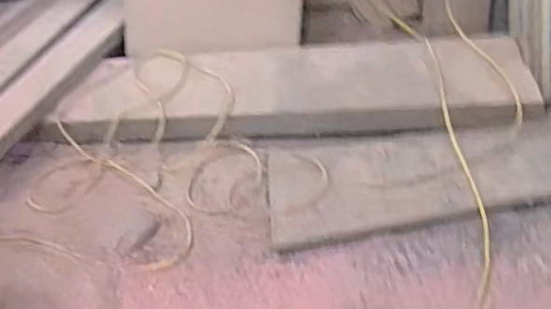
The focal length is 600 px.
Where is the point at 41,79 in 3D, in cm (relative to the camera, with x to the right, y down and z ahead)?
(-52.9, -17.0, 135.9)

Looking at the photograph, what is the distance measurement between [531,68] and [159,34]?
0.862 meters

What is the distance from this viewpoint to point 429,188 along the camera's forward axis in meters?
1.057

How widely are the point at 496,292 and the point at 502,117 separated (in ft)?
1.148

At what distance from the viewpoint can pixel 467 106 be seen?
1.129 meters

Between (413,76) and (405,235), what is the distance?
1.209 feet

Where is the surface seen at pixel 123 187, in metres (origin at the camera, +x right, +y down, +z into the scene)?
(-0.303, 0.066, 1.192)

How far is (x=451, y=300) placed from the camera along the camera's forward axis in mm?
924

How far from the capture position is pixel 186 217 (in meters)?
1.110

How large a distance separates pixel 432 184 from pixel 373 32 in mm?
650

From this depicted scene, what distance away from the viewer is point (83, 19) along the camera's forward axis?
1529 mm

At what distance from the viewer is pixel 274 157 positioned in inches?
47.25

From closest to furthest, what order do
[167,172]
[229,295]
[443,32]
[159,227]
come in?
[229,295], [159,227], [167,172], [443,32]

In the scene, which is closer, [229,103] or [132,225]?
[132,225]

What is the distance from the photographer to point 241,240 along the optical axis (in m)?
1.048

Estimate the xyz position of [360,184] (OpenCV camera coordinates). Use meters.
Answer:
(0.156, 0.054, 1.097)

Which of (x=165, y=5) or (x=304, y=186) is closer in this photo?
(x=304, y=186)

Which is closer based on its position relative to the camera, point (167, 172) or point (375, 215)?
point (375, 215)

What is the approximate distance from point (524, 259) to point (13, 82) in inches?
44.34

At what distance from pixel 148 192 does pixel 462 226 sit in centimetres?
58.7

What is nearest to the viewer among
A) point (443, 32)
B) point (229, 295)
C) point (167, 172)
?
point (229, 295)

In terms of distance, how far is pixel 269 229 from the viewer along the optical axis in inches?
41.52

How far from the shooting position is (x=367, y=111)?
3.956 ft
